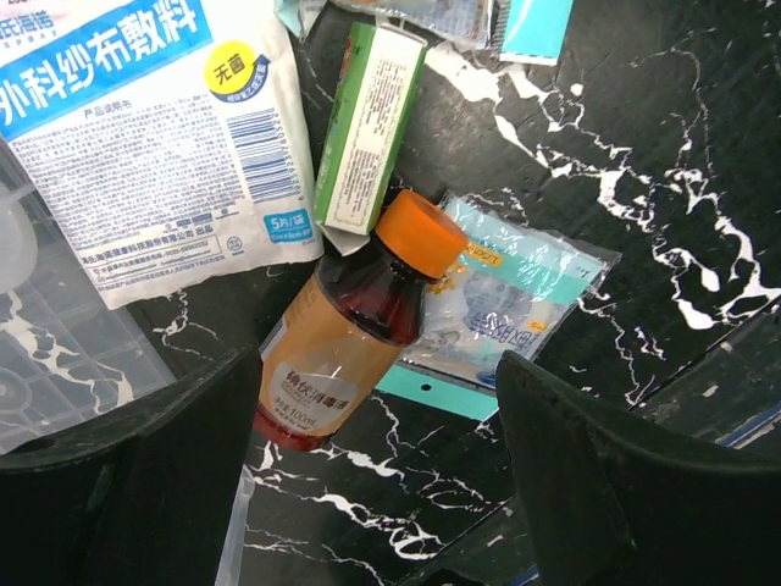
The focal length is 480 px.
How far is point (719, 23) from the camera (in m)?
0.159
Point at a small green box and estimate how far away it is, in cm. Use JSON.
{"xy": [383, 55], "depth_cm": 12.4}
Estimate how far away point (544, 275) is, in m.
0.184
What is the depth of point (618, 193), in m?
0.186
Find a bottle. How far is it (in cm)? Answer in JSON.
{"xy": [354, 318], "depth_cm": 15.2}
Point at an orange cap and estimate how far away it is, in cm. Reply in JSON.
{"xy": [413, 226], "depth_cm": 14.7}
